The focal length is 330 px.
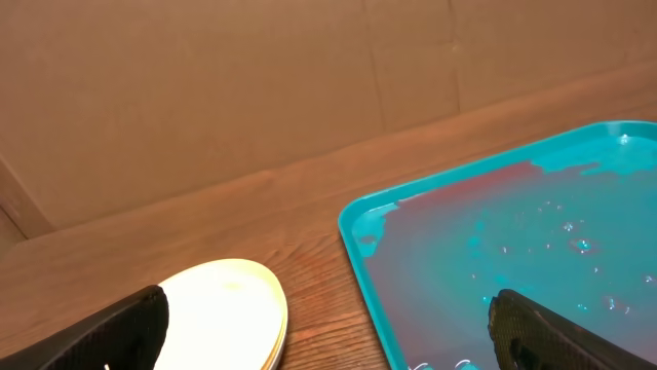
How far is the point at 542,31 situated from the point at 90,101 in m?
0.79

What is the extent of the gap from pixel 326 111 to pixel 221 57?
0.20 metres

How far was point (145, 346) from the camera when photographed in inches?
3.31

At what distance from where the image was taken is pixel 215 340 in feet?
1.00

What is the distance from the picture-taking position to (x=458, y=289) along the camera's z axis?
0.29 m

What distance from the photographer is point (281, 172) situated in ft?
1.96

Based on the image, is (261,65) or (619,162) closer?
(619,162)

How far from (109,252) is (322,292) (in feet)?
1.23

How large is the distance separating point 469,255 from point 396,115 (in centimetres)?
36.1

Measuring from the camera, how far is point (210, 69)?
0.55 meters

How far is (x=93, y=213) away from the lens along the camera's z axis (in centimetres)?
62.6

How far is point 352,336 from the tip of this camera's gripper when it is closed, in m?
0.20

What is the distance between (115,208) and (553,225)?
69.6 cm

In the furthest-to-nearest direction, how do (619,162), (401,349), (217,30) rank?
(217,30)
(619,162)
(401,349)

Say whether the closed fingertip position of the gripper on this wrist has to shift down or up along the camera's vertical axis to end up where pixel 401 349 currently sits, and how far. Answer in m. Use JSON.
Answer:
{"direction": "down", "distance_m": 0.092}

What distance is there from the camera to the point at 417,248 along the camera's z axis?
34.4 centimetres

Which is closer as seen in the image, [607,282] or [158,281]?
[607,282]

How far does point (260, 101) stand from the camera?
22.74 inches

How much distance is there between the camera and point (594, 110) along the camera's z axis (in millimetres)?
510

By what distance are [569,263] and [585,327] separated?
0.06 metres

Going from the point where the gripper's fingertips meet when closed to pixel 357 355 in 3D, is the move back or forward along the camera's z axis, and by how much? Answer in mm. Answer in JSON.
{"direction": "forward", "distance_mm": 167}

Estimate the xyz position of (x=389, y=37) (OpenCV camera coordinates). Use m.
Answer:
(0.099, -0.251, 0.561)

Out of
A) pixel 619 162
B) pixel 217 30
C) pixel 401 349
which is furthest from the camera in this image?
pixel 217 30

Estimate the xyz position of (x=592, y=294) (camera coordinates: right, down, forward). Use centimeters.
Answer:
(20.2, 8.4, 25.4)

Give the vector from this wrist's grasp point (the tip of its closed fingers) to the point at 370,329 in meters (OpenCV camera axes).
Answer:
(0.034, 0.087, 0.184)

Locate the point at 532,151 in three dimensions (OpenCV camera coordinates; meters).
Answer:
(0.265, -0.045, 0.436)

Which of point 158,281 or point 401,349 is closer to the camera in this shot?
point 401,349
